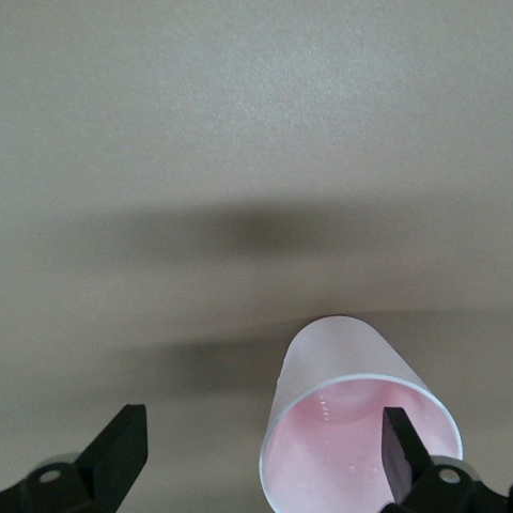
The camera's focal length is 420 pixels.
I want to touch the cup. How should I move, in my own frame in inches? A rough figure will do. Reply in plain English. 1 inch to the right, 1 inch up and 1 inch back to reach the cup.
